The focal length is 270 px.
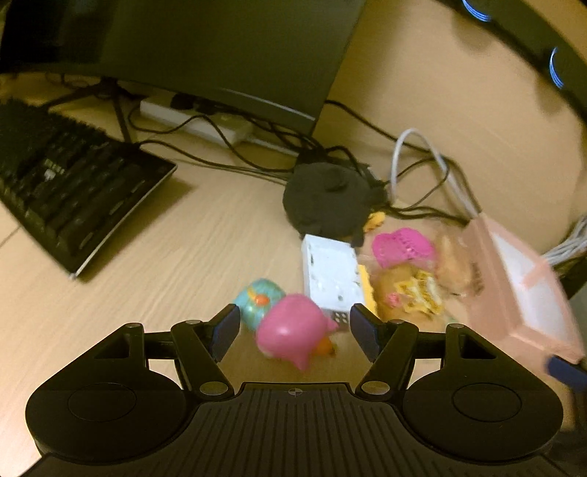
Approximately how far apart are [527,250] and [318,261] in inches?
14.44

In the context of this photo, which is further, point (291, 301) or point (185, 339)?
point (291, 301)

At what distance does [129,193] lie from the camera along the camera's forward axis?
189mm

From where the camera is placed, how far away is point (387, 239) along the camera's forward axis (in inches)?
11.30

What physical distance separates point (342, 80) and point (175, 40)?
0.220 m

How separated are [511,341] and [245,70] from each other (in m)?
0.362

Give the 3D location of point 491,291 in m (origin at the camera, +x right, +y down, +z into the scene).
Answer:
(0.220, 0.056, 0.248)

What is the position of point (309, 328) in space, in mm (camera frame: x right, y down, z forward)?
(9, 52, 160)

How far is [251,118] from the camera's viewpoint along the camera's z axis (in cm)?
37.0

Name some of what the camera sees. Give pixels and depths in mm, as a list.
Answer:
- pink pig toy [293,336]: 155 mm
- dark monitor [206,48]: 203 mm
- white adapter [332,273]: 224 mm
- dark round plush [328,200]: 236 mm
- black keyboard [73,191]: 168 mm
- teal toy [258,301]: 172 mm

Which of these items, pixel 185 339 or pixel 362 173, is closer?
pixel 185 339

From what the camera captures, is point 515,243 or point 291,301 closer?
point 291,301

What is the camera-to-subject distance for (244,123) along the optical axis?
0.360 m

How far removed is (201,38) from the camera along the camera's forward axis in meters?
0.197

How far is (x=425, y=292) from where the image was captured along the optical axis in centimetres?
21.1

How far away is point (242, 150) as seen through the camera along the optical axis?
1.162ft

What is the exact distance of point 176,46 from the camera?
0.671 feet

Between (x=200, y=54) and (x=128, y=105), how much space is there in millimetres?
228
